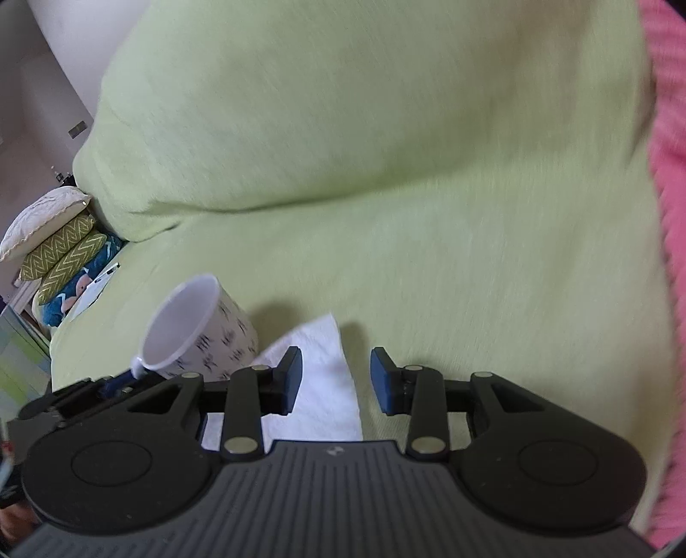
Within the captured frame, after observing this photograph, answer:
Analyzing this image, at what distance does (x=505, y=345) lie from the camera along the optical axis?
0.167 metres

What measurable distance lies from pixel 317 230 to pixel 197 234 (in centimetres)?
34.4

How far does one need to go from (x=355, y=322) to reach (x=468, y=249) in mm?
104

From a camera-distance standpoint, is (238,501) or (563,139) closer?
(238,501)

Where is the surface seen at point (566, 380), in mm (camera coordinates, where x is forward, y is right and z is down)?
(132, 126, 56)

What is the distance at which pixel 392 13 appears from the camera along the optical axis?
0.193 meters

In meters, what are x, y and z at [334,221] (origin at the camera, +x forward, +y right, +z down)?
(0.354, 0.002, -0.063)

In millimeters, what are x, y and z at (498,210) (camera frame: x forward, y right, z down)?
(242, 141, -57)

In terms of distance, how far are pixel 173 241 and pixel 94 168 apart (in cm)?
58.7

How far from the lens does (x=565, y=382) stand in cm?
13.2

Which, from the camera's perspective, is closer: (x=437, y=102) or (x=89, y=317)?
(x=437, y=102)

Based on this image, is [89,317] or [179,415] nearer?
[179,415]

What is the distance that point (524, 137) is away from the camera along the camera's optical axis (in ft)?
0.767

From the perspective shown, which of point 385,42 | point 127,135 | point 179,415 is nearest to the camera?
point 179,415

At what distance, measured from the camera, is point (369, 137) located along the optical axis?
0.300 meters

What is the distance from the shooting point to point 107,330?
0.513 m

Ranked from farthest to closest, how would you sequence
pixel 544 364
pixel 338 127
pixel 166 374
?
pixel 338 127 → pixel 166 374 → pixel 544 364

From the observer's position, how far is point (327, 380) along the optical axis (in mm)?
178

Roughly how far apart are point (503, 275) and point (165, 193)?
71.8cm

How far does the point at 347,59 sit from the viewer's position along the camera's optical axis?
242 millimetres

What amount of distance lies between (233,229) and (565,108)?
0.484 meters

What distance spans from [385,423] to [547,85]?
0.942ft

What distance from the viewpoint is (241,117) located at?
355 millimetres
